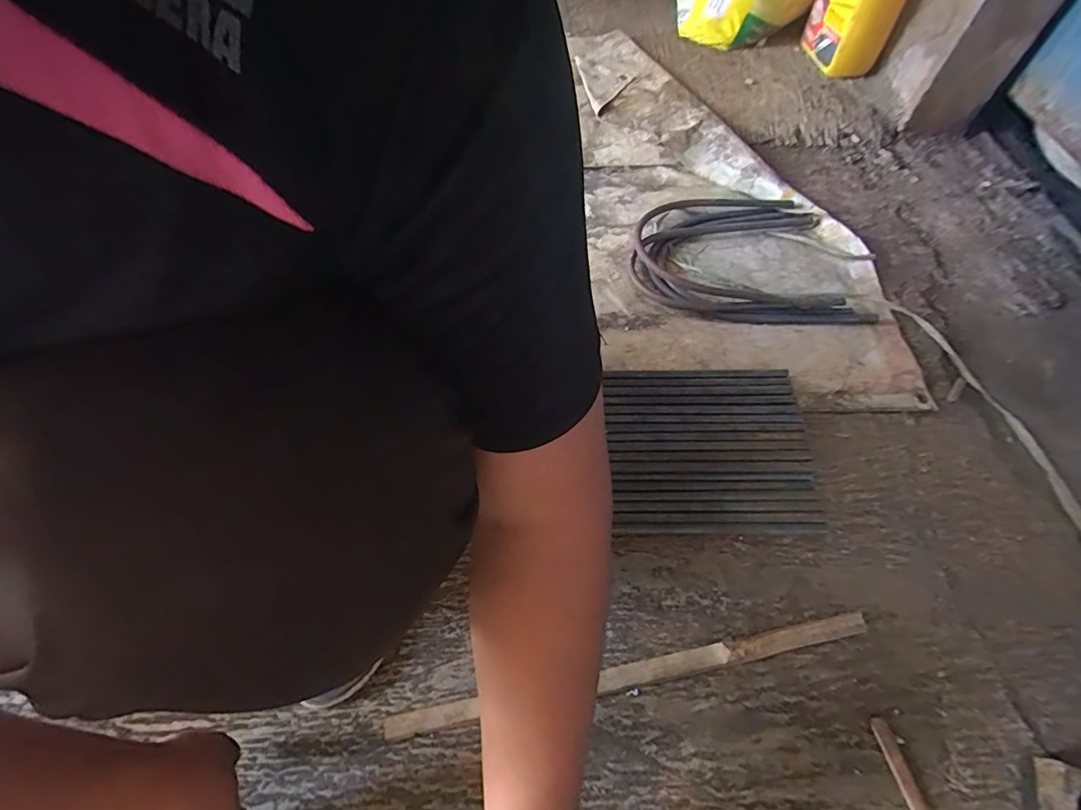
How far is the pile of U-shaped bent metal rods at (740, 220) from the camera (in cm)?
75.6
